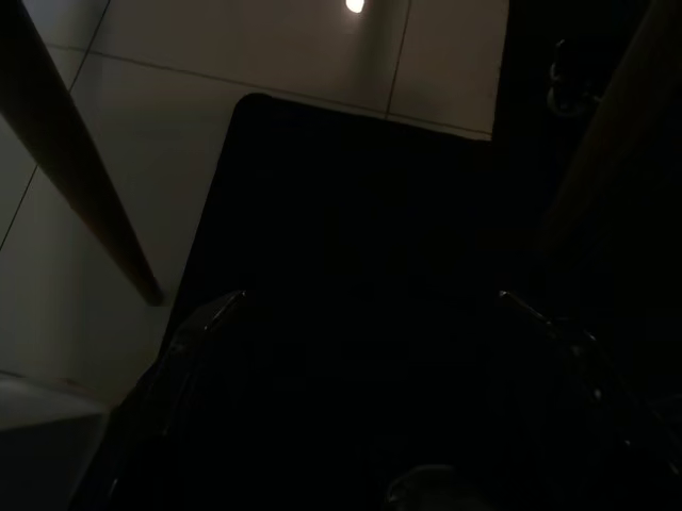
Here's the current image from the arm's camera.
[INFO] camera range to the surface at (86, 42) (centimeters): 80.6
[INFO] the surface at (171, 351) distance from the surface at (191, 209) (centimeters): 69.0
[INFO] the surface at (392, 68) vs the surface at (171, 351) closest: surface at (171, 351)
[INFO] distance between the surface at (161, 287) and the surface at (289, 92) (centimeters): 40.9
